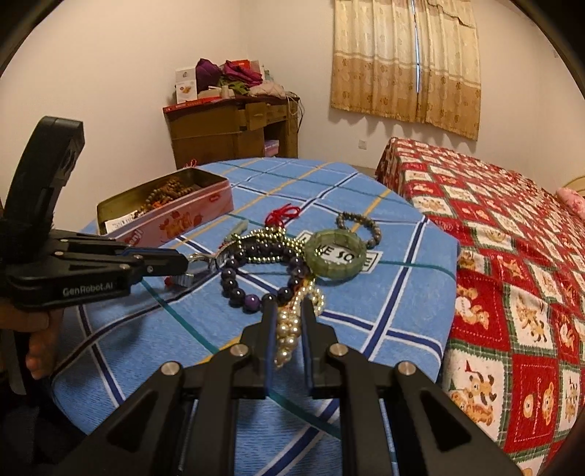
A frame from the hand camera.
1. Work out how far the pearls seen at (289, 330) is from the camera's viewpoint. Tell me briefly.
About 4.6 in from the camera.
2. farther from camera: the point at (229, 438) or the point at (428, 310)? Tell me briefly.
I'd go with the point at (428, 310).
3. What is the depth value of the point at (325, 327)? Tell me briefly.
About 3.8 in from the camera.
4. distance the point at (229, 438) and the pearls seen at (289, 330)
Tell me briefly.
Just about 3.1 in.
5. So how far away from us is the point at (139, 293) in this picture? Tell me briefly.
Approximately 7.3 in.
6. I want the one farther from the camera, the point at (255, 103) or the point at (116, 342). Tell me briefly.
The point at (255, 103) is further.
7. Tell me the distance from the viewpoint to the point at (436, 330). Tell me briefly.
Estimated at 5.0 in.
